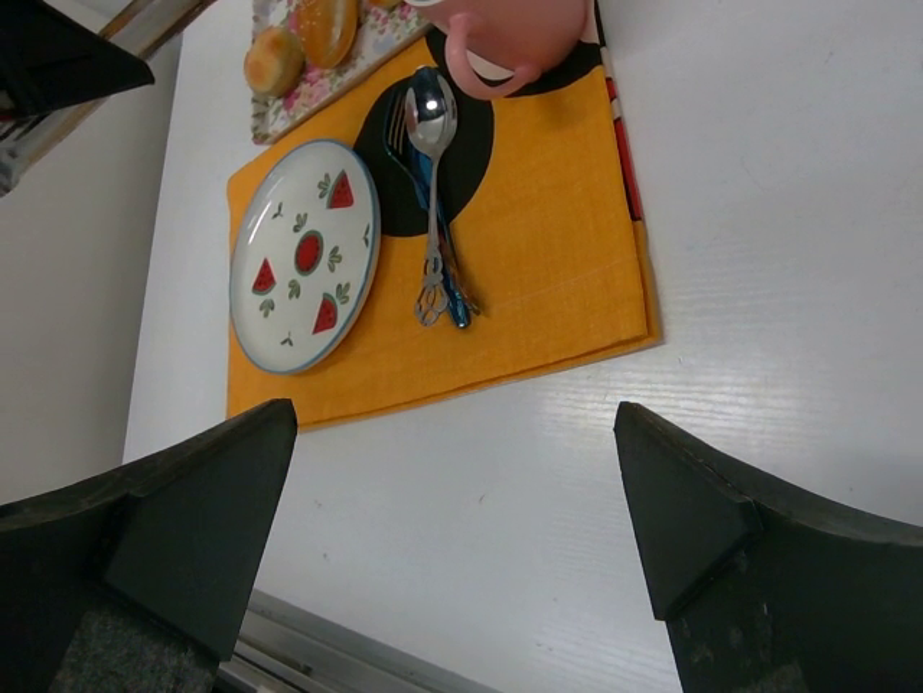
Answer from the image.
**Question:** Exercise: find the lateral displacement from the fingertips to the plate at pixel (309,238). Answer in centimetres.
**Answer:** left: 14 centimetres

**Question:** How far is the plate beyond where the jaws currently end, along the gripper axis? Answer in centimetres.
**Answer:** 30 centimetres

